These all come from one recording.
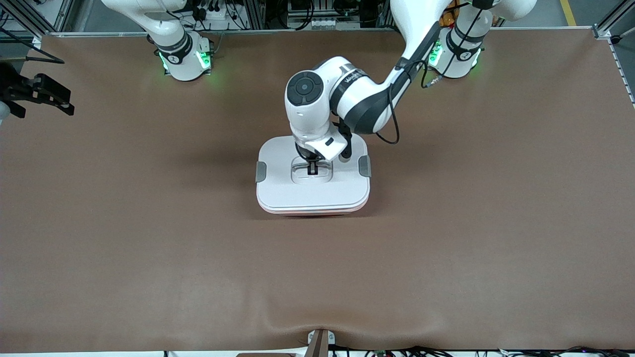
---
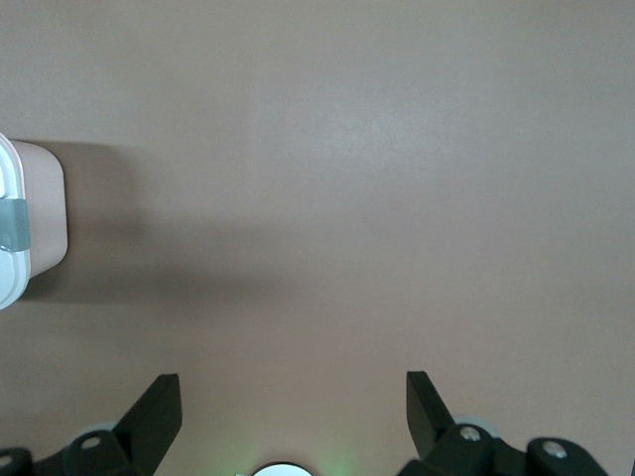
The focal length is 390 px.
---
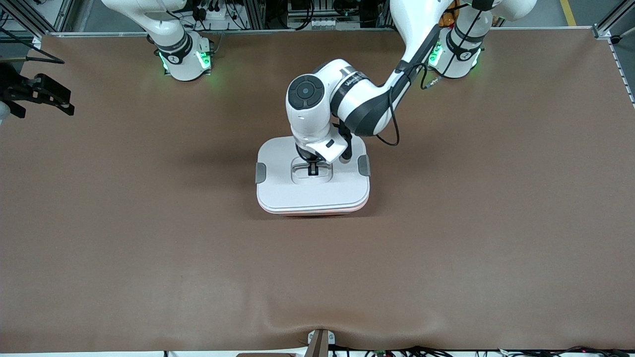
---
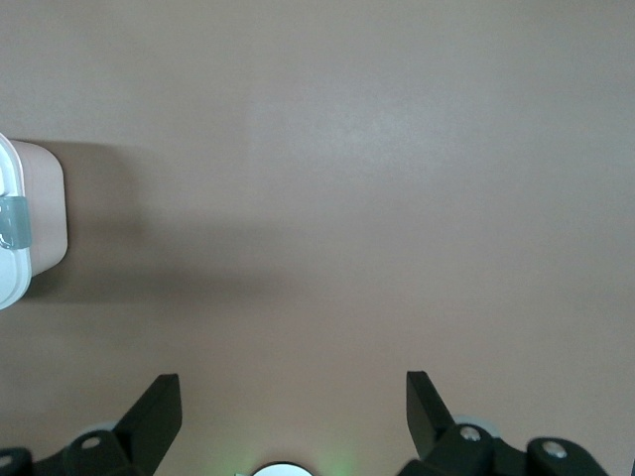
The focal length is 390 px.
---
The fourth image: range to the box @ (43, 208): 0.50 m.
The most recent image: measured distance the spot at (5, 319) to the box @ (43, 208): 0.28 m.
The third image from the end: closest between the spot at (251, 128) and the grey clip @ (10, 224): The grey clip @ (10, 224).
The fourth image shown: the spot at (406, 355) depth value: 0.68 m.
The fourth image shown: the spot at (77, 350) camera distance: 0.66 m.
